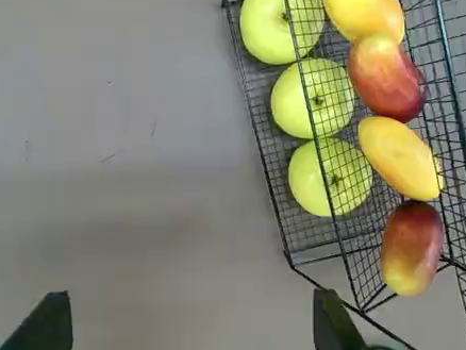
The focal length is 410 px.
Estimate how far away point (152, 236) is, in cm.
63.9
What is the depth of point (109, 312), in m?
0.646
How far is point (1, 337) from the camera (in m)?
0.645
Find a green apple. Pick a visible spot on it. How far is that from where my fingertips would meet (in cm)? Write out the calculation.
Where the fingertips would meet: at (195, 293), depth ≈ 15.6 cm
Green apple: at (265, 21), depth ≈ 52.7 cm
Ahead = object depth - fingertip depth = 52.7 - 15.6 = 37.1 cm
Right of the fingertips ≈ 6.9 cm
Down from the fingertips ≈ -21.7 cm
Straight-line distance = √(ahead² + right² + down²) = √(37.1² + 6.9² + (-21.7)²) = 43.5 cm
